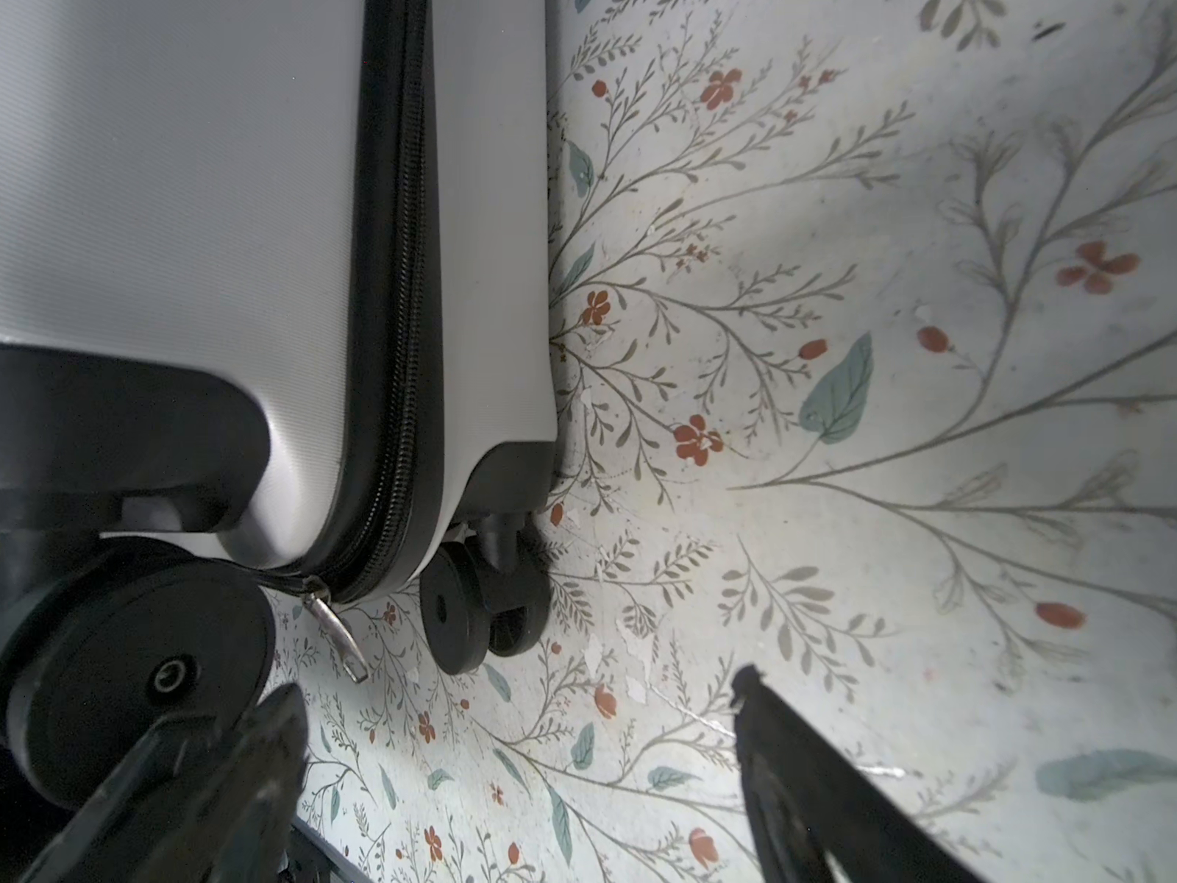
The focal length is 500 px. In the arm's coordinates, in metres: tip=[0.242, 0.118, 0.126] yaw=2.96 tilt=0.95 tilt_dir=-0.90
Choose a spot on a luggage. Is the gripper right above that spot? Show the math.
Luggage: at (213, 320)
Spot straight below the gripper: (754, 606)
Offset right in the image: about -0.072 m
Offset up in the image: about 0.079 m
Image right, in the arm's axes = (cos(yaw), sin(yaw)) = (cos(2.96), sin(2.96)) = (-0.984, 0.181)
Image up, in the arm's axes = (-sin(yaw), cos(yaw)) = (-0.181, -0.984)
Move = offset right * image right + offset up * image up = -0.072 * (-0.984, 0.181) + 0.079 * (-0.181, -0.984) = (0.057, -0.091) m
New position = tip + move = (0.242, 0.118) + (0.057, -0.091) = (0.299, 0.027) m
Length of the move = sqrt(0.057^2 + (-0.091)^2) = 0.107 m
Lined up (within 0.02 m)? 0.107 >= 0.02, so no
